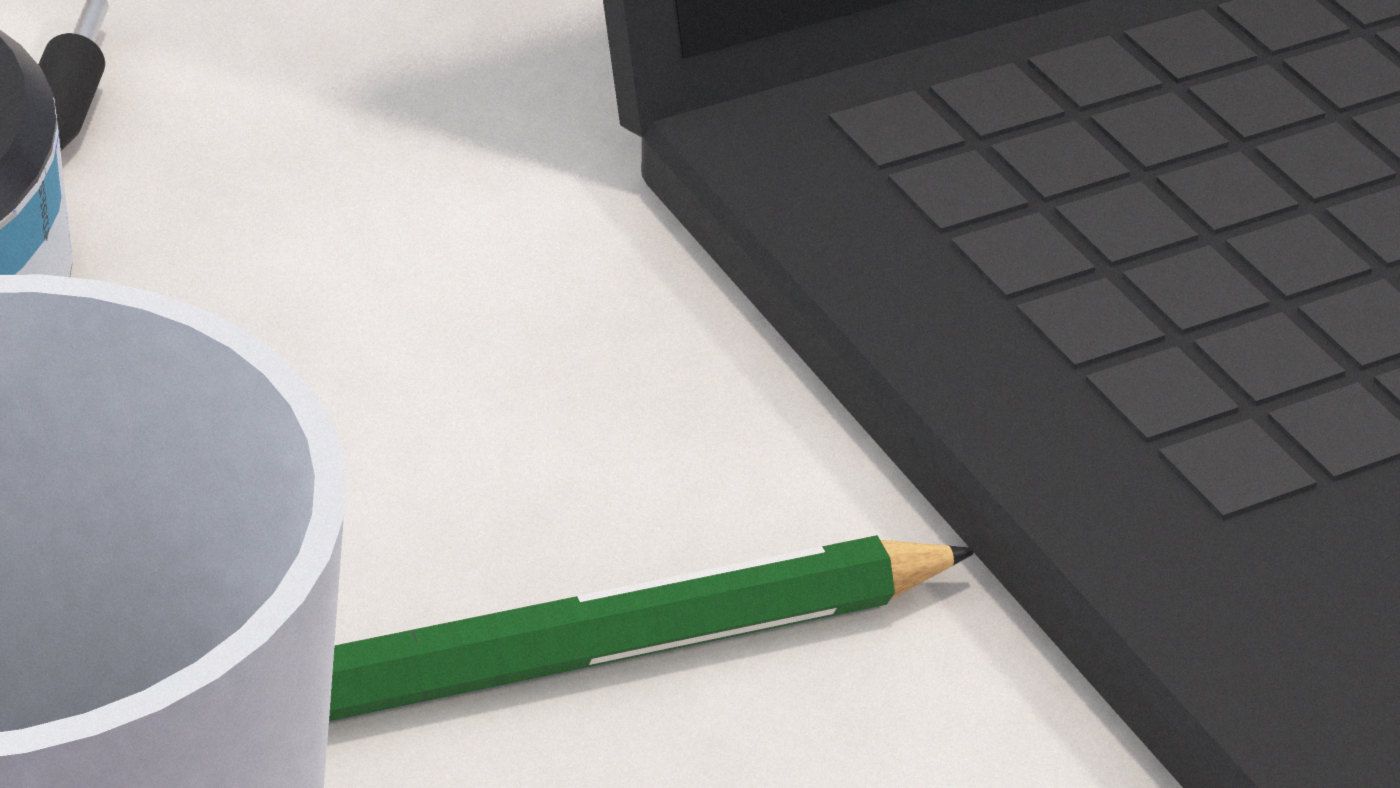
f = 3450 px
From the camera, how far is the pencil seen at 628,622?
46.7 cm
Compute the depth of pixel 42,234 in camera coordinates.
51.2 cm
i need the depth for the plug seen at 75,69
56.7 cm
